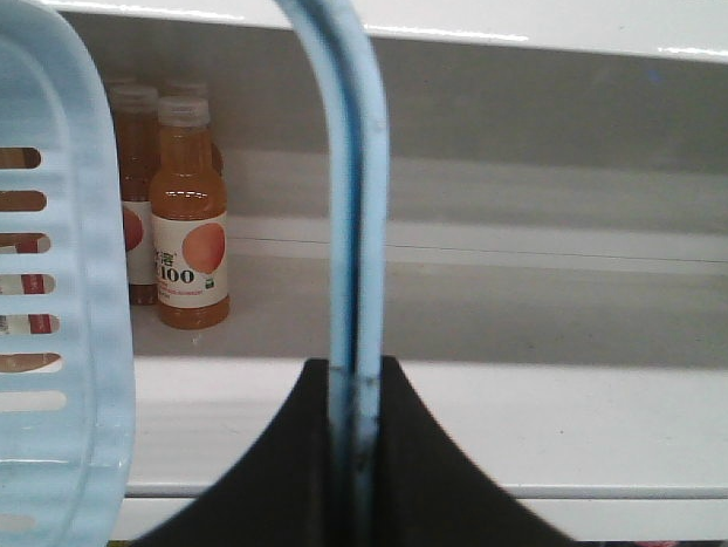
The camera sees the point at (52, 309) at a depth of 25.1 centimetres.
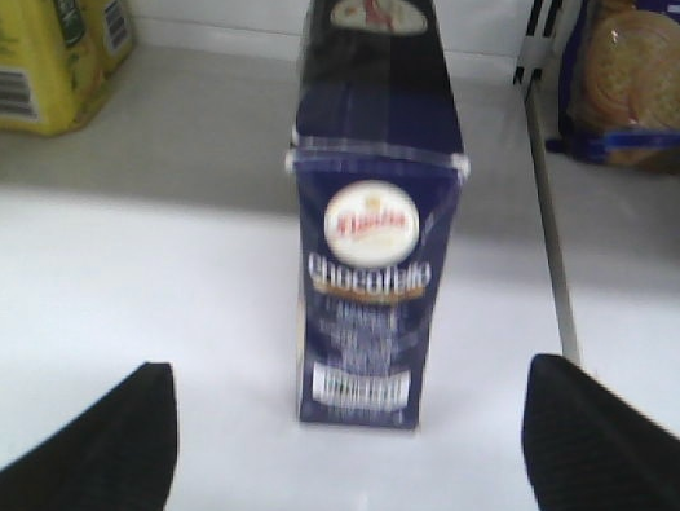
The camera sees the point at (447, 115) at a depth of 16.3 centimetres.
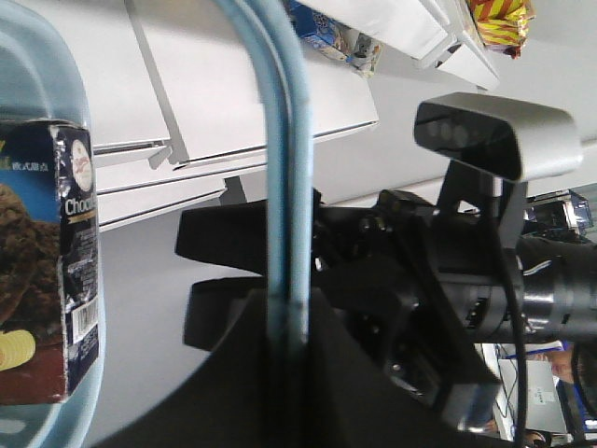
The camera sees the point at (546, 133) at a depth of 18.3 centimetres.
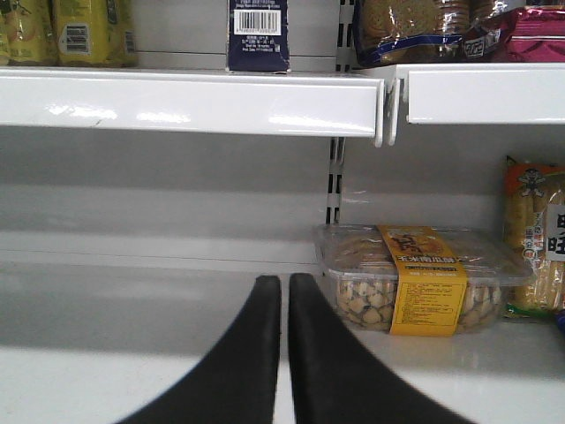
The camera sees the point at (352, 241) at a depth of 56.2 centimetres.
